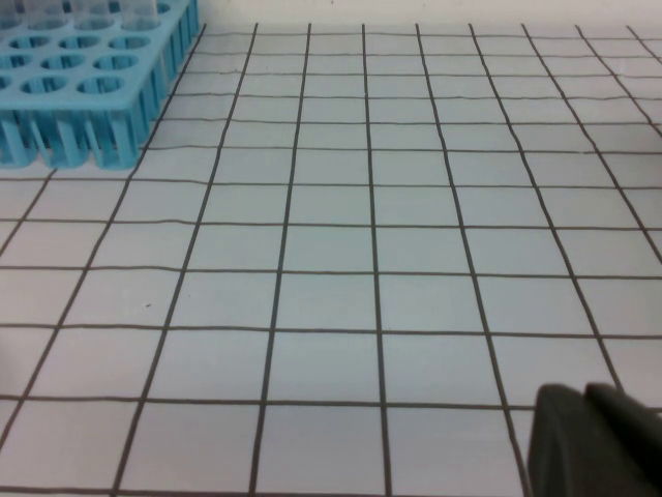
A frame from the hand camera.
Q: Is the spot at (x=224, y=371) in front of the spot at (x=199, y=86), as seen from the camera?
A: Yes.
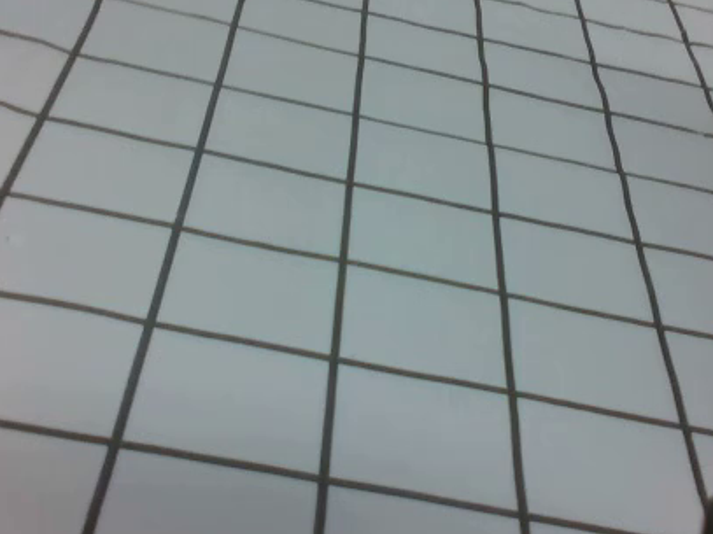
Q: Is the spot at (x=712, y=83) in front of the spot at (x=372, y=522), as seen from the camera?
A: No.
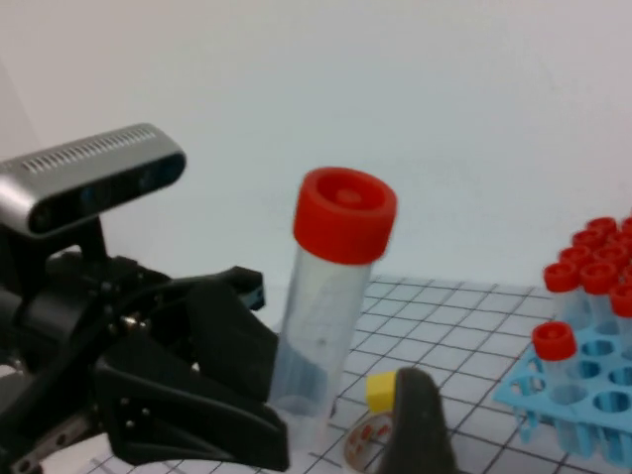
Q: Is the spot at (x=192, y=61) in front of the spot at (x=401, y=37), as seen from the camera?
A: No.
